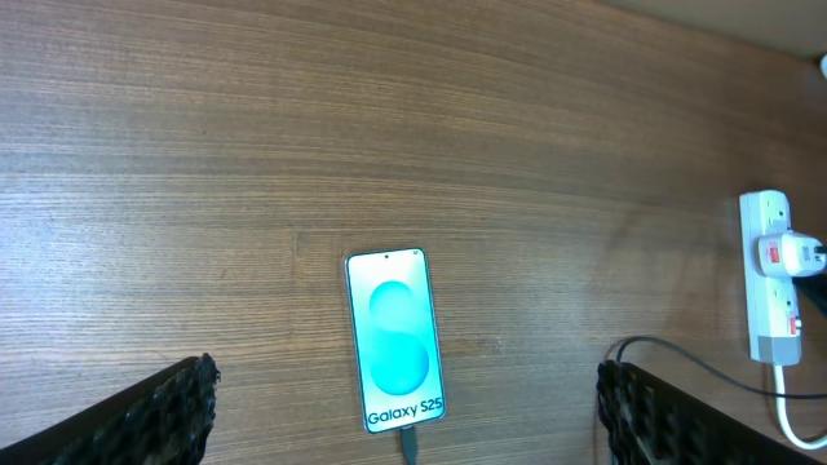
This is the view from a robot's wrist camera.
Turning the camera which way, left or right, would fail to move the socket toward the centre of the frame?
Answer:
Left.
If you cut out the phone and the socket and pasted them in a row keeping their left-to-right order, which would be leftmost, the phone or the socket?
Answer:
The phone.
